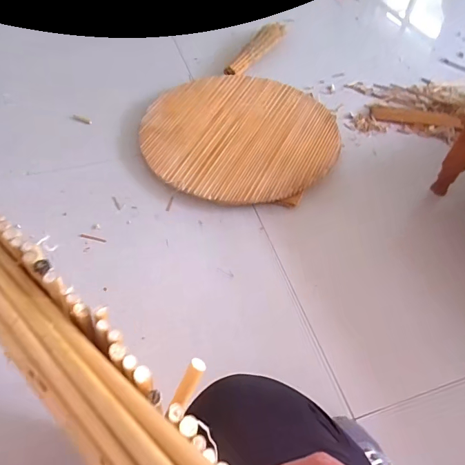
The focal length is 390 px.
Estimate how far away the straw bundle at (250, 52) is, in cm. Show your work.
Endpoints: (230, 75), (282, 23)
Real span ≈ 26.5 cm
Apparent span = √((282 − 230)² + (75 − 23)²) = 74 px
Distance = focal length × real span ÷ apparent span = 390 × 26.5 ÷ 74 = 139.7 cm
